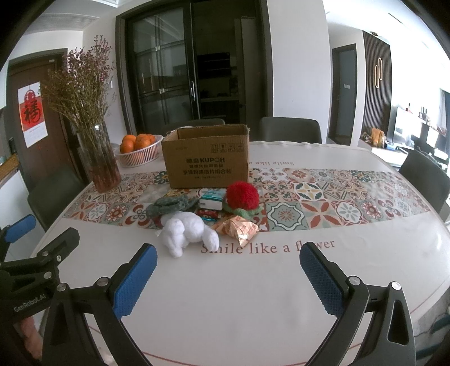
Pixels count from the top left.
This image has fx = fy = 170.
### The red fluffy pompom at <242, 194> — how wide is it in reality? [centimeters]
Close to 7.4 centimeters.

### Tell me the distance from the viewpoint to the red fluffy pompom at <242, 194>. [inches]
Depth: 14.6 inches.

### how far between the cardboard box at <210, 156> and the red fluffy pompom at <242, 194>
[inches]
About 5.6 inches.

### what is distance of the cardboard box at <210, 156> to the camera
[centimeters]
About 44.0 centimeters.

